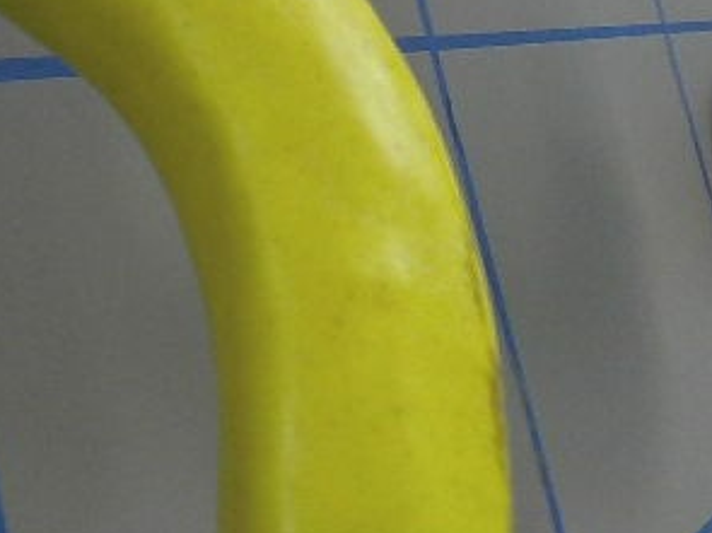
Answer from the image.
Is the spot at pixel (x=520, y=519) further away from the camera than the spot at pixel (x=143, y=379)? -> yes
Can you tell how far the spot at pixel (x=341, y=256) is from the camera? No need to be exact. -> Roughly 13 cm.
How far back from the lens is the spot at pixel (x=310, y=59)? No need to be exact. -> That's 14 cm.
